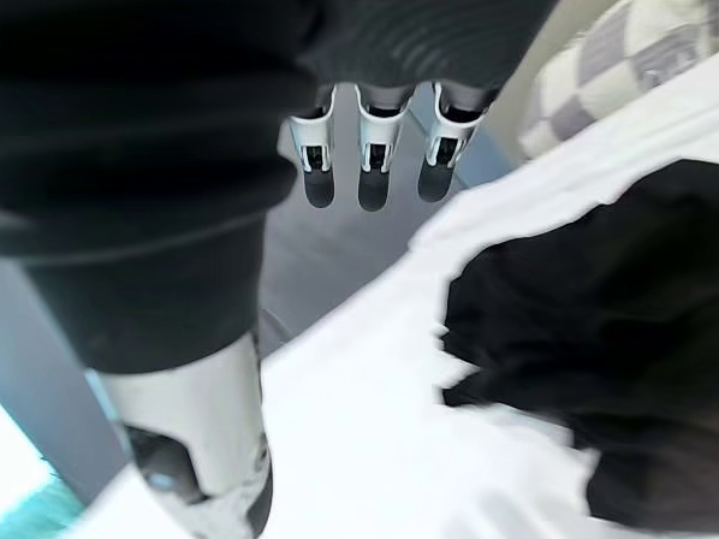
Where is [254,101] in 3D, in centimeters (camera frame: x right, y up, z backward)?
(-1.5, 2.3, -5.1)

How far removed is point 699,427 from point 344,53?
169 millimetres

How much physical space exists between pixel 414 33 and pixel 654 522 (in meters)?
0.18

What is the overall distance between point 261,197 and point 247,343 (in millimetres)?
29

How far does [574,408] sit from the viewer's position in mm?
173

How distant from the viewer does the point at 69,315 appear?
54 mm

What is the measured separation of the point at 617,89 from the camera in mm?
723

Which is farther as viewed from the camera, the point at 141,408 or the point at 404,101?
the point at 404,101

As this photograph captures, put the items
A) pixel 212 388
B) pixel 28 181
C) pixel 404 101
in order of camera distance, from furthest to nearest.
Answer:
pixel 404 101 > pixel 212 388 > pixel 28 181

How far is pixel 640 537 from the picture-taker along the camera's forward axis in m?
0.14

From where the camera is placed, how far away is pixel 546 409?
191 millimetres

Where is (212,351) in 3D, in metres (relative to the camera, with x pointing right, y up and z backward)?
(-0.026, -0.015, -0.063)

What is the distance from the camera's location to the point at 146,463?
64mm

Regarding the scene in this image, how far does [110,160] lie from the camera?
45 mm

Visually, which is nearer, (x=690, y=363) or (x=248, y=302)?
(x=248, y=302)

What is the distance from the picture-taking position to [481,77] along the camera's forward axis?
7.8 centimetres

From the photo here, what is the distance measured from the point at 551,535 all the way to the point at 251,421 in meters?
0.17
